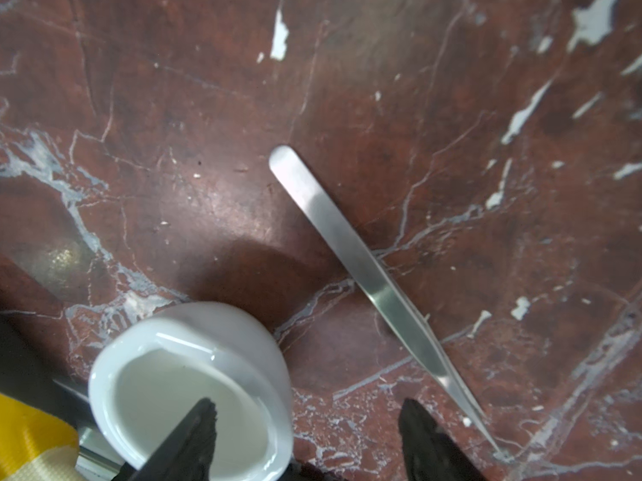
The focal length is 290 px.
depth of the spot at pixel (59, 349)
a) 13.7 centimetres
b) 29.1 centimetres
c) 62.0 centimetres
a
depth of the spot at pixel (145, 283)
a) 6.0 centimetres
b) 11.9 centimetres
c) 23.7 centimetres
b
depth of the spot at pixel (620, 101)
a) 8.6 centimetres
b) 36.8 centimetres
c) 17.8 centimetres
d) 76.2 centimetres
a
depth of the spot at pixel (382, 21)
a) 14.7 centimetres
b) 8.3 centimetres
b
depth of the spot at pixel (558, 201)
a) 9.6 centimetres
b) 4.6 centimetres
a
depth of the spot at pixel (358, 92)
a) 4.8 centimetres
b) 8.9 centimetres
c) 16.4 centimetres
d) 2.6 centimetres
b
